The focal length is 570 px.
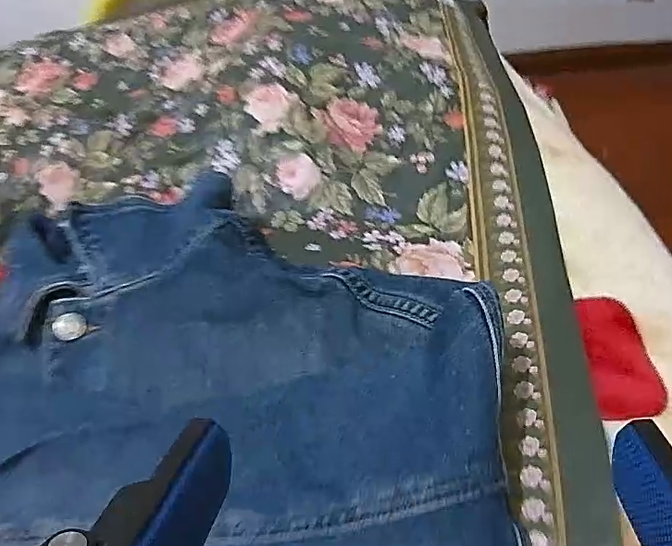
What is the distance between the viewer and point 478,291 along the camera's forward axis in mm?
266

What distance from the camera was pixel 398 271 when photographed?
0.365m

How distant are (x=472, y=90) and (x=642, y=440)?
45.3 centimetres

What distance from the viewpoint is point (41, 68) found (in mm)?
605

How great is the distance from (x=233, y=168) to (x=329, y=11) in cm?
23.4

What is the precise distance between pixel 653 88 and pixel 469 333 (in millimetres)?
1422

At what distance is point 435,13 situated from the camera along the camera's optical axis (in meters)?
0.599

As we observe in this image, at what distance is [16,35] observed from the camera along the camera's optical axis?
1290 millimetres

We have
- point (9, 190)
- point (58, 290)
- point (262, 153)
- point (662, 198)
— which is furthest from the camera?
point (662, 198)

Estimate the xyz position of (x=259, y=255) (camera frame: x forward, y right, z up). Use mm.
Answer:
(332, -45, 10)

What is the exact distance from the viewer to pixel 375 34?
1.737 ft

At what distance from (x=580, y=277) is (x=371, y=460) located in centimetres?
21.0

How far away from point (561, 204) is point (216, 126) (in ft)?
0.937

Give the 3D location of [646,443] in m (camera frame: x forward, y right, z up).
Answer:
(0.090, 0.056, -0.031)

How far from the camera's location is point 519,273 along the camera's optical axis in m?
0.356

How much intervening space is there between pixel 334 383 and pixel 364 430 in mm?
30

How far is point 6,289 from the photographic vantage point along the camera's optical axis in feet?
1.130

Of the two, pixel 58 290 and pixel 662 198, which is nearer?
pixel 58 290

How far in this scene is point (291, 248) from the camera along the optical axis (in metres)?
0.388

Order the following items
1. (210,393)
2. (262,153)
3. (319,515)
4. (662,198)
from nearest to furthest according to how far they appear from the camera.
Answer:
1. (319,515)
2. (210,393)
3. (262,153)
4. (662,198)

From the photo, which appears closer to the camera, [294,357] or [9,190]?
[294,357]

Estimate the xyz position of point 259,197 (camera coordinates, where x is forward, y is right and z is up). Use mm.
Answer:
(442, -60, 58)

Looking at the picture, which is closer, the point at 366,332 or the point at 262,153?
the point at 366,332
